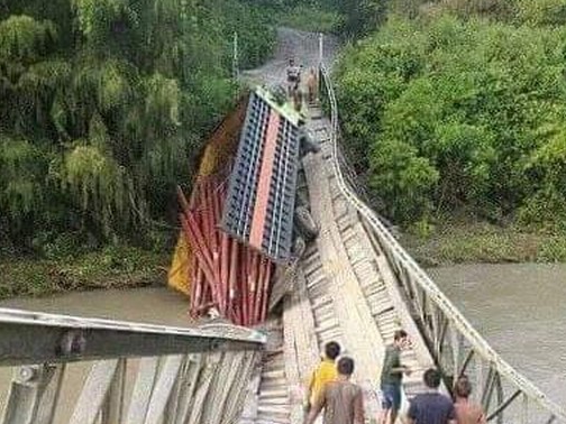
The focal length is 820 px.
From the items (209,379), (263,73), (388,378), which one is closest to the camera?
(209,379)

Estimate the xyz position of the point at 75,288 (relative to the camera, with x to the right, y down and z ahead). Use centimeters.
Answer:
(-349, 130, 1377)

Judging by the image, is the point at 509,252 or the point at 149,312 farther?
the point at 509,252

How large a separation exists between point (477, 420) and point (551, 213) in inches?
544

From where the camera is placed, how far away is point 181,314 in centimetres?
1299

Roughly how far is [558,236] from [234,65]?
35.6 feet

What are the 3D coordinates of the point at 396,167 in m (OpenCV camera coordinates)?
(2.44, -0.95, 17.75)

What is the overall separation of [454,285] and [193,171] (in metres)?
5.38

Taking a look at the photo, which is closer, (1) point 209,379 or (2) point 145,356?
(2) point 145,356

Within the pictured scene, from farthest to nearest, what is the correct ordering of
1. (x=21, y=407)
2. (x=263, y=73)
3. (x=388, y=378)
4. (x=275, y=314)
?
(x=263, y=73), (x=275, y=314), (x=388, y=378), (x=21, y=407)

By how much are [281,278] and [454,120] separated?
8797 millimetres

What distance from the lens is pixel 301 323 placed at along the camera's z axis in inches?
408

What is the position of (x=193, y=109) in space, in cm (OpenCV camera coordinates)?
(-168, -194, 1549)

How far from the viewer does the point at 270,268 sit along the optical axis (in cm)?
1192

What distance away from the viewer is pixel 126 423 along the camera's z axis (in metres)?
2.60

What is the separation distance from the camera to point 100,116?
13797 mm

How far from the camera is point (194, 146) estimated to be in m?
16.0

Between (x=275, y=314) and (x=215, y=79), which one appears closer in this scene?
(x=275, y=314)

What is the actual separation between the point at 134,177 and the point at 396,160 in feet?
20.0

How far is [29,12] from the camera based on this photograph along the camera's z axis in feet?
44.0

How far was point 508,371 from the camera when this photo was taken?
6.65 meters

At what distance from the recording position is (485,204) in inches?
756

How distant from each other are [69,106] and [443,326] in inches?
303
